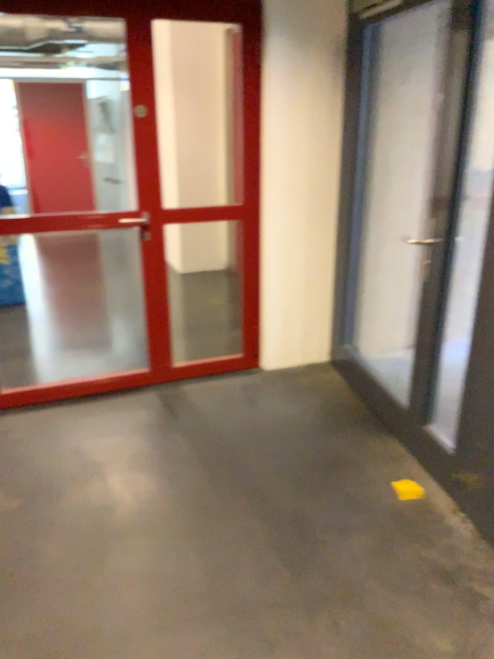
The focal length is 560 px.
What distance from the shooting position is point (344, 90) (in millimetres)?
3203

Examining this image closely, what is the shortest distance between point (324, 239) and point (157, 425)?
1537 mm

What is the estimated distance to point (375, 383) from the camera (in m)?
3.20

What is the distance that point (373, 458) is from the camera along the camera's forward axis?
271 cm

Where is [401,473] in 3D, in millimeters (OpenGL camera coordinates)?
(723, -704, -2584)

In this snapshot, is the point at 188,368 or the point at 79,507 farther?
the point at 188,368

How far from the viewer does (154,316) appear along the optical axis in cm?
335

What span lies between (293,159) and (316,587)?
231 cm

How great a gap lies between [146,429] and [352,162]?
195 cm

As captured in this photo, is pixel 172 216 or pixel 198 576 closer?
pixel 198 576

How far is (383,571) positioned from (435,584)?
0.59 feet

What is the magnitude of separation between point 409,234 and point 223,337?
159 cm

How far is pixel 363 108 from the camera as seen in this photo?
126 inches

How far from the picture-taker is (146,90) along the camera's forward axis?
2.93 meters

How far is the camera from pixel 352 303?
3590mm

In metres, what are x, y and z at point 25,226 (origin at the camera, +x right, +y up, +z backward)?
(-1.13, 0.49, -2.84)

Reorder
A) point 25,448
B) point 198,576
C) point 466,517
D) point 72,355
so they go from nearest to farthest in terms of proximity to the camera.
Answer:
point 198,576
point 466,517
point 25,448
point 72,355

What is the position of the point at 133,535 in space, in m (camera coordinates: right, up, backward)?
(-0.45, -0.85, -2.22)

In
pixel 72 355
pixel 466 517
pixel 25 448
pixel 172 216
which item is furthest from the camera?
pixel 72 355

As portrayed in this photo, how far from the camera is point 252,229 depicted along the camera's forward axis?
134 inches

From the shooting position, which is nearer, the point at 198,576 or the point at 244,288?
the point at 198,576

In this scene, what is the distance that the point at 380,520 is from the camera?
230 cm

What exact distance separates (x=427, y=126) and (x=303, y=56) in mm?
869
